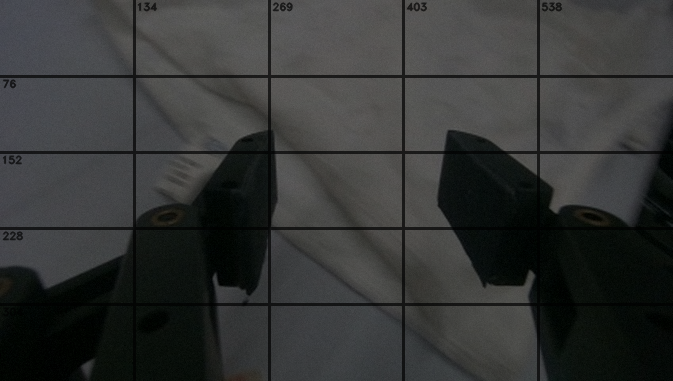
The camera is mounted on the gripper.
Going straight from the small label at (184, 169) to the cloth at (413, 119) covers one hundred twelve millimetres.
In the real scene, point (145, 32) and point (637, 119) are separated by two hundred ninety-nine millimetres, point to point.
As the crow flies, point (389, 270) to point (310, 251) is thirty-five millimetres.
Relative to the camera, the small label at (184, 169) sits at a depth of one hundred forty-three millimetres.
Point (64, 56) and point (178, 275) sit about one hundred fifty-four millimetres from each other.
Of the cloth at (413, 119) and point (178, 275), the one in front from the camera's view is point (178, 275).
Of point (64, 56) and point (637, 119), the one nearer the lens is point (64, 56).
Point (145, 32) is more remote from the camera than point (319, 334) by forty-two millimetres.
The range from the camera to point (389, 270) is one hundred forty-five millimetres.
